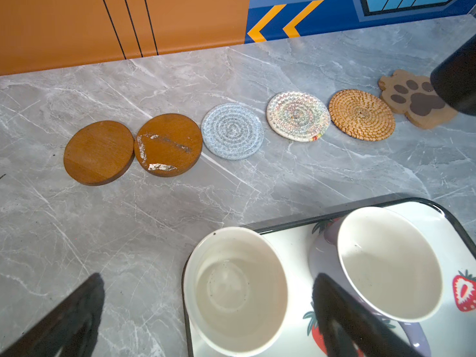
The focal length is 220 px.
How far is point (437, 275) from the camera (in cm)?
18.6
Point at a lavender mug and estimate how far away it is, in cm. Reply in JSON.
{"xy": [389, 261], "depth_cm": 22.8}
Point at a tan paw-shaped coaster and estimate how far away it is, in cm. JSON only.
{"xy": [412, 99], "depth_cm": 38.3}
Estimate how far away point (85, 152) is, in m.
0.341
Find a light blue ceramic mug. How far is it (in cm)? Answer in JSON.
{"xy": [237, 295], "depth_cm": 24.9}
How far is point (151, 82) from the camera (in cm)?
42.7
